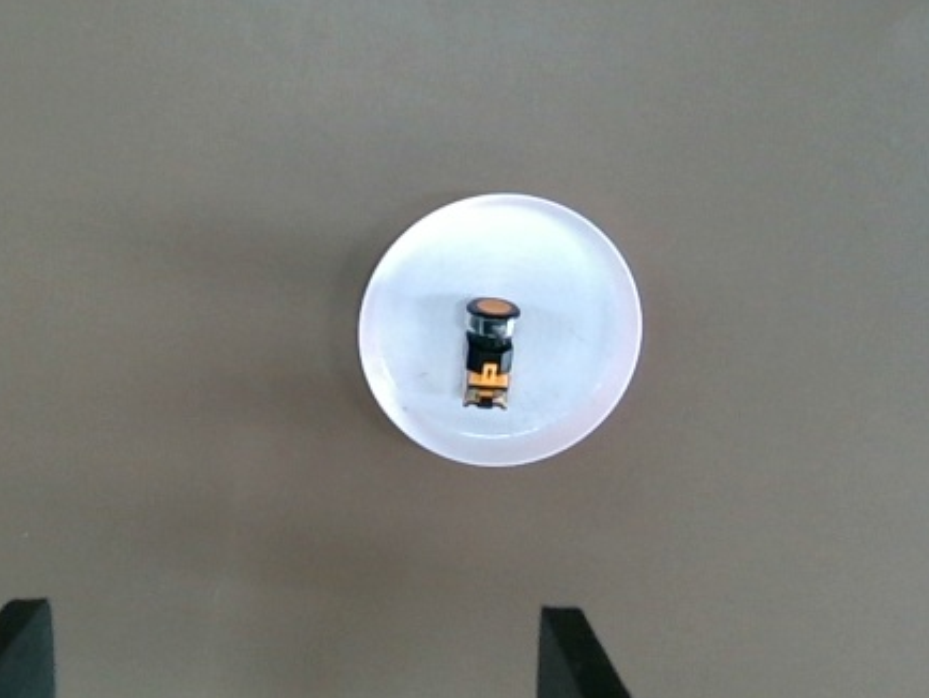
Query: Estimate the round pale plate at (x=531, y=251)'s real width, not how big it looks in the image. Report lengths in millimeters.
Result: 184 millimeters
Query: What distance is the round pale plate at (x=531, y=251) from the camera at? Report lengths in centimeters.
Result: 54.2 centimeters
